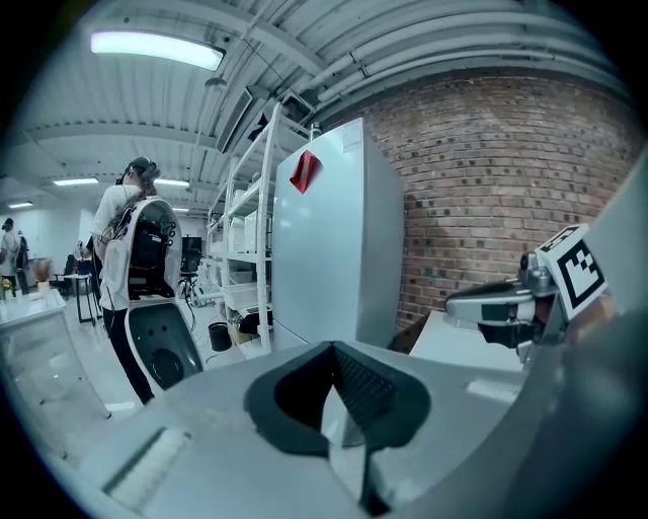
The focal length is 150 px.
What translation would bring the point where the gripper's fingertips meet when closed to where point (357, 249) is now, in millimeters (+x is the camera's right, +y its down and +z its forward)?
(79, -91, 326)

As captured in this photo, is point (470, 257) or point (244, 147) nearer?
point (470, 257)

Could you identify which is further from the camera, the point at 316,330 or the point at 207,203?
the point at 207,203

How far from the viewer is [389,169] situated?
61.1cm

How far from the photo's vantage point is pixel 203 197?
351.1 cm

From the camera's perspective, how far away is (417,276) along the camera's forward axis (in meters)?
0.835

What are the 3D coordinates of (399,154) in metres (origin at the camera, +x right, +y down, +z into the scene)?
(0.484, -0.734, 0.850)

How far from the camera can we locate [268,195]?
787mm

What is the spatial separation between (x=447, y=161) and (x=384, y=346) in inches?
44.11

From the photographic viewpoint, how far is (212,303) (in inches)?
97.51

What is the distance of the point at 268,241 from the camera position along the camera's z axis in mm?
777

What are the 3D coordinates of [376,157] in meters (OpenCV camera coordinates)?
(0.183, -0.401, 0.499)

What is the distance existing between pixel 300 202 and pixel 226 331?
5.106 feet

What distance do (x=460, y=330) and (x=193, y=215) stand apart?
6.343 m

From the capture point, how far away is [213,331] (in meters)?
1.265

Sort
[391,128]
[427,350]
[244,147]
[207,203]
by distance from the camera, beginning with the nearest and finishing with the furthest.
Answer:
[427,350], [391,128], [244,147], [207,203]

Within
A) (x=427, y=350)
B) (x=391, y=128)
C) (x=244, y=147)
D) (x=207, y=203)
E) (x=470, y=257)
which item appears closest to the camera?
(x=427, y=350)

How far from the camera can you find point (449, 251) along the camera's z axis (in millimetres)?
713

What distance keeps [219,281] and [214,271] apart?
7.86 inches

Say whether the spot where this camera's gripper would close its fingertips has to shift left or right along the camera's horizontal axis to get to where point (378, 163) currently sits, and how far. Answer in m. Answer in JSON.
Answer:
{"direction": "right", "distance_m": 0.185}

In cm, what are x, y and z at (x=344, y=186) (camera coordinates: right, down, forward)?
(5.3, -24.4, 45.2)

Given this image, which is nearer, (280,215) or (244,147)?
(280,215)

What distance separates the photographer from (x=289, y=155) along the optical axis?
1.005 m

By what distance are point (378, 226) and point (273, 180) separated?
0.614 metres

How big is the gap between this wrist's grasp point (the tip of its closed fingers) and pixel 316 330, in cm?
48.6

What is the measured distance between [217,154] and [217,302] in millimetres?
2715

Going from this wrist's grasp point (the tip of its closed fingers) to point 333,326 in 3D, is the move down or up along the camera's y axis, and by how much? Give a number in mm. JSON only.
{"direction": "down", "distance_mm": 165}
